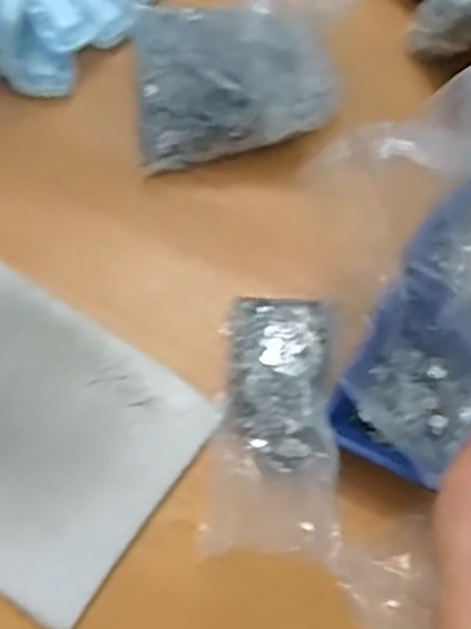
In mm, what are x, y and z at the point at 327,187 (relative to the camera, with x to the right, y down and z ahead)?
(83, -112, 653)

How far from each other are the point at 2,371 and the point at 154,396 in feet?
0.398

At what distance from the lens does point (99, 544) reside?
519 mm

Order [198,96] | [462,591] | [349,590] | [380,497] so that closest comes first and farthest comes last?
[462,591], [349,590], [380,497], [198,96]

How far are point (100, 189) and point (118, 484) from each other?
0.889 ft

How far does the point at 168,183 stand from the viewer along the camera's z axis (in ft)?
2.160

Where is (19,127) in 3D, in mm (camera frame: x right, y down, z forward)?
(-196, -168, 682)

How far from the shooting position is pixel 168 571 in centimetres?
50.9

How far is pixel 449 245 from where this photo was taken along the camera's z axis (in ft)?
1.838

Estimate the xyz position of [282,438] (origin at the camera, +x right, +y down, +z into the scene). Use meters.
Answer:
(0.035, 0.093, 0.533)

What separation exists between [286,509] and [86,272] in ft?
0.920

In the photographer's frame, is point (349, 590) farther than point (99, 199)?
No

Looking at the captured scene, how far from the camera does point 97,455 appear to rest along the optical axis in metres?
0.548

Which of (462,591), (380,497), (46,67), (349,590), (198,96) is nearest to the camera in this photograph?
(462,591)

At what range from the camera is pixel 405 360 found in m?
0.560

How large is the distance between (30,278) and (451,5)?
441 mm

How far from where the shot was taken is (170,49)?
2.070ft

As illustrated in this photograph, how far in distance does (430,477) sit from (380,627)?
10.8 centimetres

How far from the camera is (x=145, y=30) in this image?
26.47 inches

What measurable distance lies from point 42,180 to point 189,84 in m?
0.158

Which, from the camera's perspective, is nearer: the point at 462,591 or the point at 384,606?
the point at 462,591

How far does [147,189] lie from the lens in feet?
2.160

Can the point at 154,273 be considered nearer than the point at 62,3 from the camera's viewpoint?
Yes
